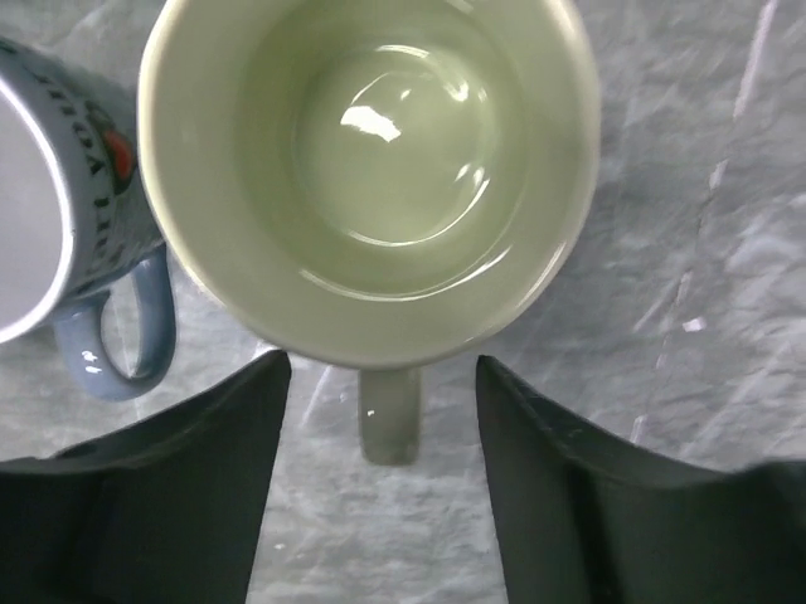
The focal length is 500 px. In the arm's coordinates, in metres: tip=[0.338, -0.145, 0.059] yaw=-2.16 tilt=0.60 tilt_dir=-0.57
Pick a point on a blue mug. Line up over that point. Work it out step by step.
Blue mug: at (63, 214)
Where the gripper would land: (388, 316)
Error right in the picture ≈ -0.062 m
Error up in the picture ≈ 0.048 m
Picture right, in the arm's axes = (cos(yaw), sin(yaw)) = (cos(-2.16), sin(-2.16)) = (-0.556, -0.831)
Picture up, in the arm's axes = (-sin(yaw), cos(yaw)) = (0.831, -0.556)
Move = error right × picture right + error up × picture up = -0.062 × (-0.556, -0.831) + 0.048 × (0.831, -0.556) = (0.074, 0.025) m
Goal = tip + move = (0.338, -0.145) + (0.074, 0.025) = (0.412, -0.120) m
Length of the move = √(0.074² + 0.025²) = 0.078 m
Lined up before the move (within 0.02 m)? 0.078 ≥ 0.02, so no
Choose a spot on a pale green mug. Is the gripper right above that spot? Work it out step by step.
Pale green mug: at (372, 165)
Where the gripper would land: (388, 316)
Error right in the picture ≈ -0.007 m
Error up in the picture ≈ 0.058 m
Picture right, in the arm's axes = (cos(yaw), sin(yaw)) = (cos(-2.16), sin(-2.16)) = (-0.556, -0.831)
Picture up, in the arm's axes = (-sin(yaw), cos(yaw)) = (0.831, -0.556)
Move = error right × picture right + error up × picture up = -0.007 × (-0.556, -0.831) + 0.058 × (0.831, -0.556) = (0.052, -0.026) m
Goal = tip + move = (0.338, -0.145) + (0.052, -0.026) = (0.390, -0.171) m
Length of the move = √(0.052² + (-0.026)²) = 0.058 m
Lined up (within 0.02 m)? 0.058 ≥ 0.02, so no
